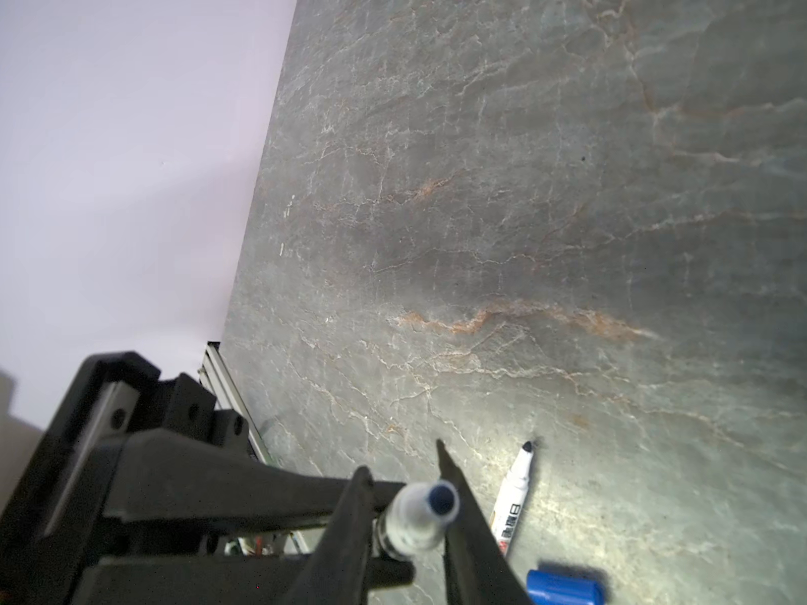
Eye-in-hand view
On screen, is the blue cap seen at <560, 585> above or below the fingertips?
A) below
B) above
A

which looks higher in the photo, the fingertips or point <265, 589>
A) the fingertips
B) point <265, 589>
A

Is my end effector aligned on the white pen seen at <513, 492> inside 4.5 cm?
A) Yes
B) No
B

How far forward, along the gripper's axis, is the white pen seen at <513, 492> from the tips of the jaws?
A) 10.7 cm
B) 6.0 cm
B

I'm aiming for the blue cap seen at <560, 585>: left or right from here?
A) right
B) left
A

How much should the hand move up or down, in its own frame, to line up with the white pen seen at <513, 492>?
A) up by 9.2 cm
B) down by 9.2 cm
B

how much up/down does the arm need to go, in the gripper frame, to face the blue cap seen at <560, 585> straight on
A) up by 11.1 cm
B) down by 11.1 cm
B

